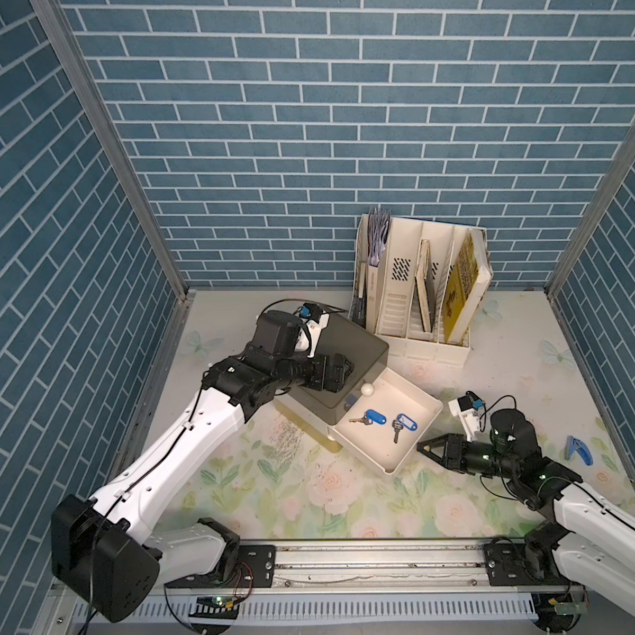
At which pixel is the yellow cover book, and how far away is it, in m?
(468, 260), 0.974 m
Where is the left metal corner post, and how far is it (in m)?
(52, 14), 0.703 m
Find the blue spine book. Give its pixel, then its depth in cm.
(377, 244), 90.1 cm
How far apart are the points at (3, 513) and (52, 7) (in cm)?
87.7
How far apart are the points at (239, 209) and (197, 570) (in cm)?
82.6
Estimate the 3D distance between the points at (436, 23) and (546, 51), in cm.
23.0
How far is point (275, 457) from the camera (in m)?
0.894
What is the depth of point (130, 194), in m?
0.978
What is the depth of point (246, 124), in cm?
88.0
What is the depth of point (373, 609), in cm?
71.5
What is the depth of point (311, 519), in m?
0.814
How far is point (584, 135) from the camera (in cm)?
90.5
